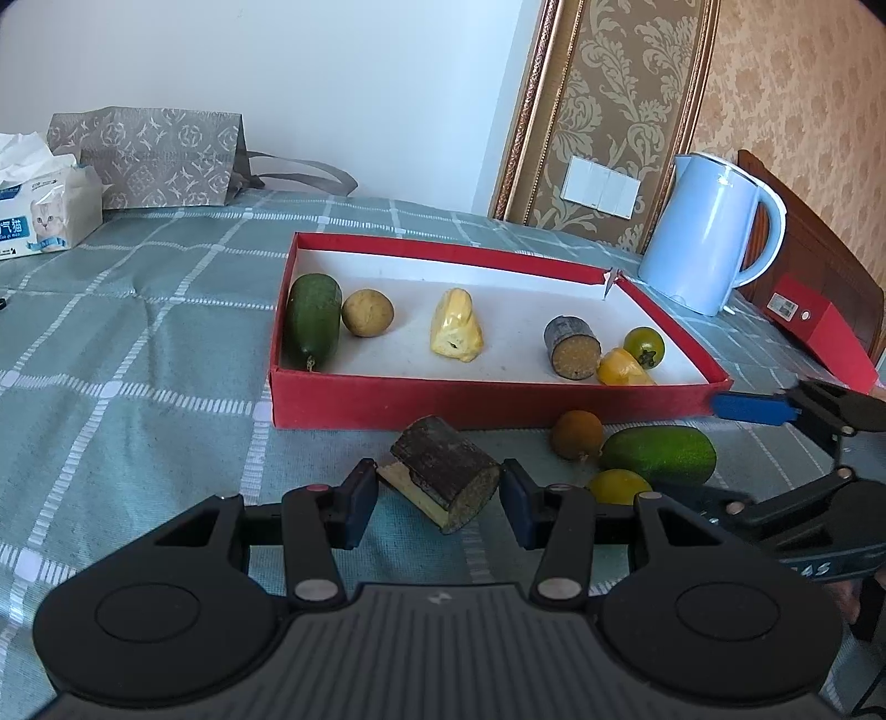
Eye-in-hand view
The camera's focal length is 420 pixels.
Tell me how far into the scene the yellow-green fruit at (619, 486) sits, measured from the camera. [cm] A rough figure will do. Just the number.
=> 16
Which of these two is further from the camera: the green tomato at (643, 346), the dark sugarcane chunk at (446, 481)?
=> green tomato
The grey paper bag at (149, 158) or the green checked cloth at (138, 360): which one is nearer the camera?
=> green checked cloth
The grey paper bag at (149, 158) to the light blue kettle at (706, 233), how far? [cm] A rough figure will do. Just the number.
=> 76
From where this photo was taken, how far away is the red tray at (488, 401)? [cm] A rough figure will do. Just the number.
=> 20
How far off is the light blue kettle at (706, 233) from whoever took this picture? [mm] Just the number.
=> 490
